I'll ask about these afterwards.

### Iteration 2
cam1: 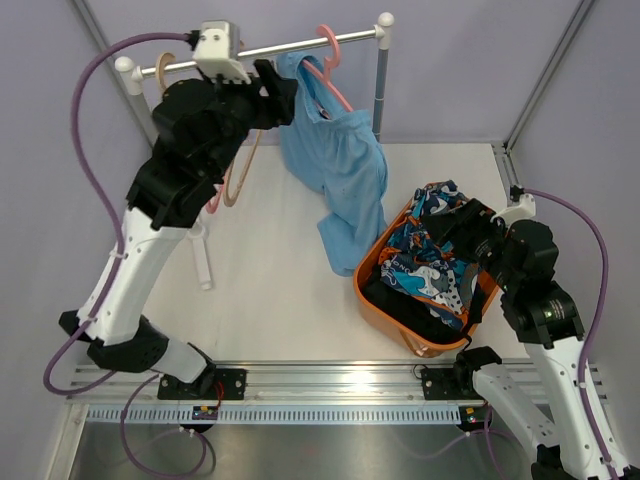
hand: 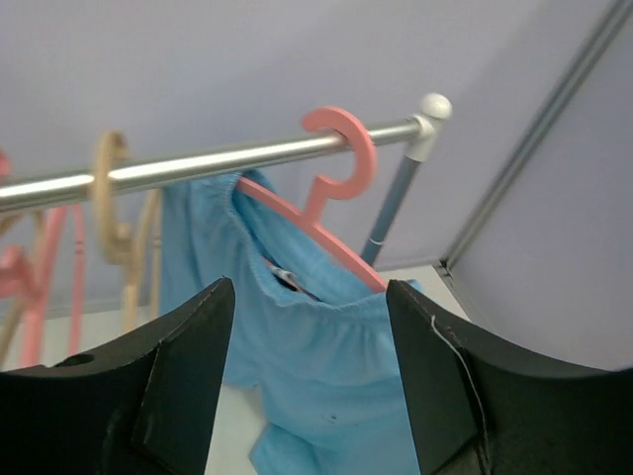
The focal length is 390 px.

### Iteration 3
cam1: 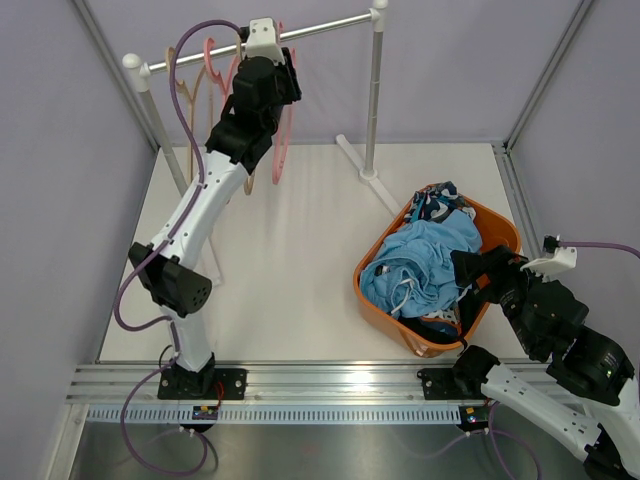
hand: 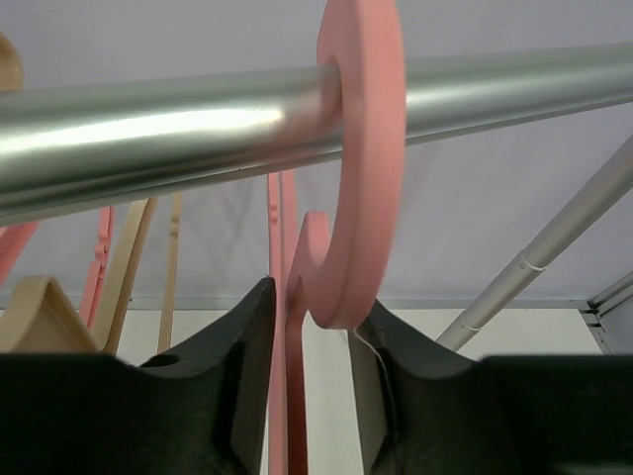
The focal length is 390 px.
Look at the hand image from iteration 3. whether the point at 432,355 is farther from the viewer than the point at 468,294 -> no
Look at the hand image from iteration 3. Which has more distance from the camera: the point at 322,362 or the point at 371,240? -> the point at 322,362
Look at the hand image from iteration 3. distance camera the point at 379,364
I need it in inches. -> 2.9 inches
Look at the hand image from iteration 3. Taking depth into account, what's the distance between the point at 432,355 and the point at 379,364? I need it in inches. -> 0.5 inches
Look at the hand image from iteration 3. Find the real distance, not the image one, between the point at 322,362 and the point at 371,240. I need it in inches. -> 21.6 inches
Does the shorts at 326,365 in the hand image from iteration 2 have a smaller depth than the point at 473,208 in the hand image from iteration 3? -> yes
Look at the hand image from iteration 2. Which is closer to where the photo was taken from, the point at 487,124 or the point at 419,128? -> the point at 419,128
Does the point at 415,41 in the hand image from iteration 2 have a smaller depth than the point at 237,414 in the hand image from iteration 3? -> no
